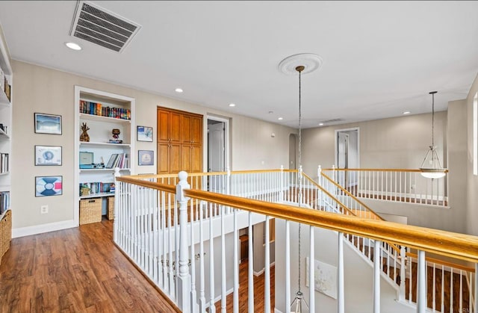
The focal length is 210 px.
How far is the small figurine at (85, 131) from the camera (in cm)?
377.1
